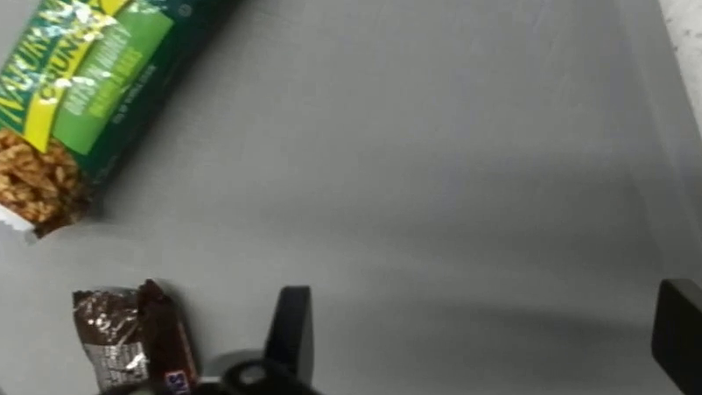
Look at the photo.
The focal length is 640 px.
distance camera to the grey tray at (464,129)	226 mm.
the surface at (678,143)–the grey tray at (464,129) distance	74 mm.
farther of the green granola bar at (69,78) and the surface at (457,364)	The surface at (457,364).
